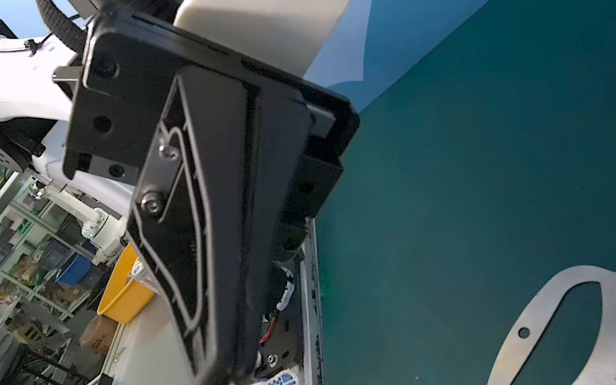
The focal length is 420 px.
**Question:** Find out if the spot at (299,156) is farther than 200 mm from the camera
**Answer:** no

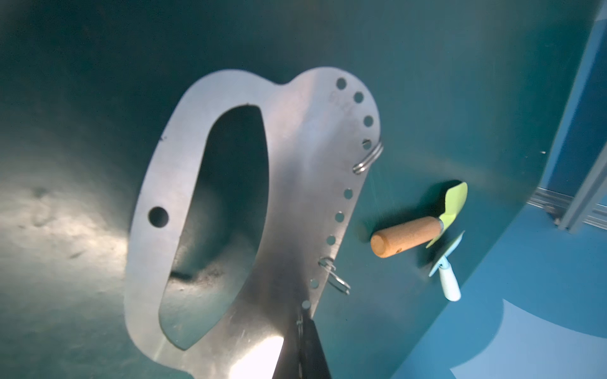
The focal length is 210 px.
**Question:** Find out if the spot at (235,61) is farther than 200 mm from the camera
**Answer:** no

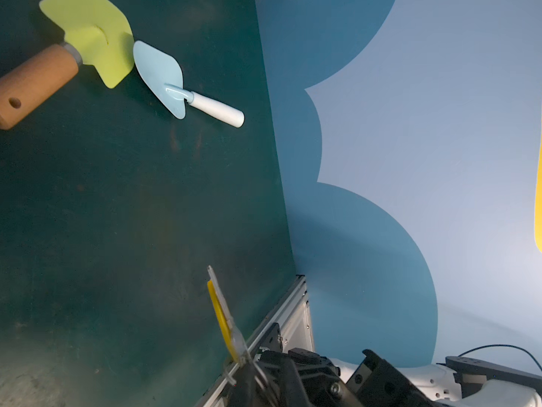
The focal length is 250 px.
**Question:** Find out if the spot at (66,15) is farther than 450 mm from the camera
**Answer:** no

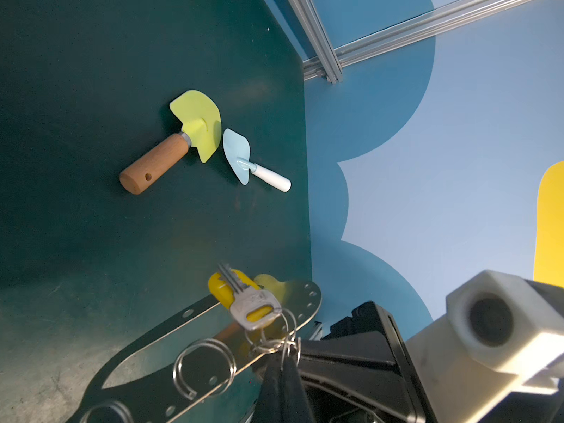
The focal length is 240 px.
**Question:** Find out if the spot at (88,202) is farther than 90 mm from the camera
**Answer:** yes

